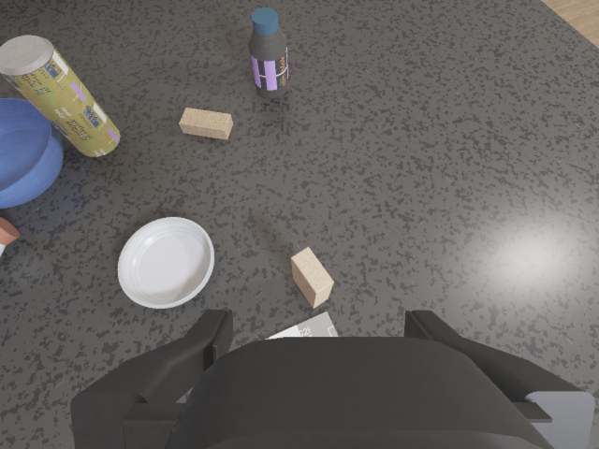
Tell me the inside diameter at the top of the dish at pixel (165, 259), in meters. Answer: ~0.093 m.
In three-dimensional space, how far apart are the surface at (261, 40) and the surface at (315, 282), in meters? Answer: ~0.293 m.
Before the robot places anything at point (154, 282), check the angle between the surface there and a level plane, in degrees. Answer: ~0°.
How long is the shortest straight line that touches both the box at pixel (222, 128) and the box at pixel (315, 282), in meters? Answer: ~0.203 m.
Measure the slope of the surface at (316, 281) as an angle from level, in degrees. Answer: ~0°.
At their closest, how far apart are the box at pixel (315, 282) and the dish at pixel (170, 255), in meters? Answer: ~0.083 m.
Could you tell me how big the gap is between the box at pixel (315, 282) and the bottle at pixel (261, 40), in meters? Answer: ~0.251 m.
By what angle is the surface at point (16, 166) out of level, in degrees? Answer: ~0°.
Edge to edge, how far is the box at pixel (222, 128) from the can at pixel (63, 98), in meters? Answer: ~0.081 m.
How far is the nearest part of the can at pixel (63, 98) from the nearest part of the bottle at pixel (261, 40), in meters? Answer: ~0.191 m.
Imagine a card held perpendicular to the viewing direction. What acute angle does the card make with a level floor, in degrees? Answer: ~24°.
